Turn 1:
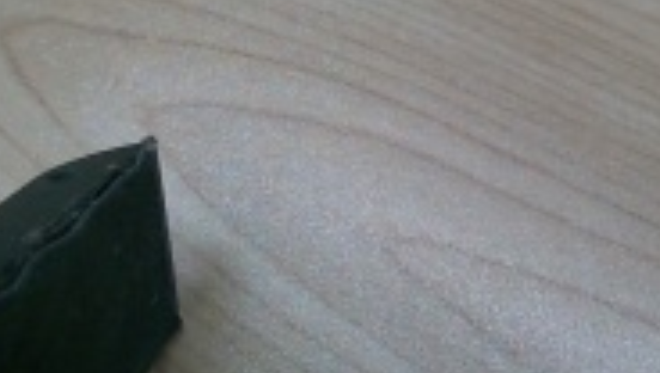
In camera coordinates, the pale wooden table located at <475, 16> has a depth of 112 mm.
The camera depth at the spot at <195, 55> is 118 mm.
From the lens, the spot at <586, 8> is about 109 mm away.
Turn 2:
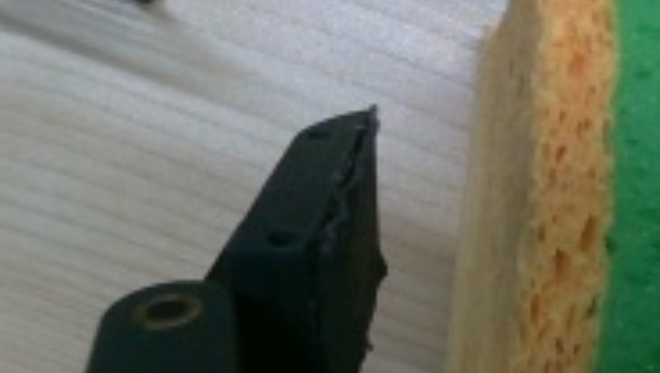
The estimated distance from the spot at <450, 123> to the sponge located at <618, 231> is 102 mm.
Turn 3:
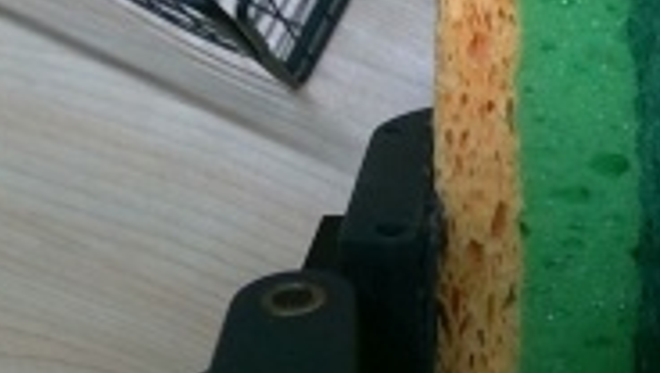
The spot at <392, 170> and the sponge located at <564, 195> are 22 mm apart.
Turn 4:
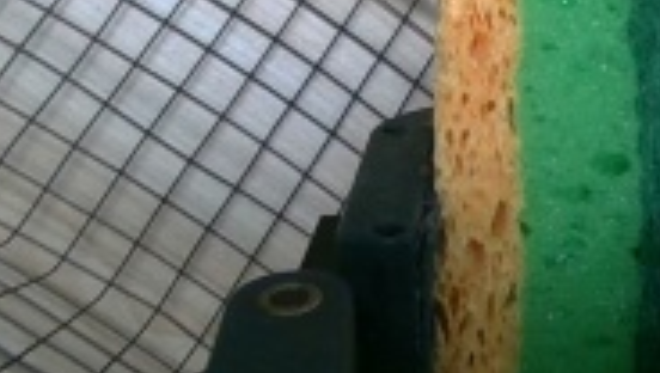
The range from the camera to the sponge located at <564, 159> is 74 mm.
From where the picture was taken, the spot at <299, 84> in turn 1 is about 113 mm away.
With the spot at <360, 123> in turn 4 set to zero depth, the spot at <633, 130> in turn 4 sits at -141 mm.
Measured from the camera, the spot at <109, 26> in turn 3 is 241 mm away.
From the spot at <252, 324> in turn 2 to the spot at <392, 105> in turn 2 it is 110 mm.
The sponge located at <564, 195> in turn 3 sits 74 mm from the camera.
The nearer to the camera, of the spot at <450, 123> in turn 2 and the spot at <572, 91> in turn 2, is the spot at <572, 91> in turn 2.
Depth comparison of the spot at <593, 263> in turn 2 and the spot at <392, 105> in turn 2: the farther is the spot at <392, 105> in turn 2.
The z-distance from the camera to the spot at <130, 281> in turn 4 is 213 mm.
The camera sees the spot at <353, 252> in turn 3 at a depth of 77 mm.
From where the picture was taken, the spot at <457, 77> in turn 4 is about 80 mm away.
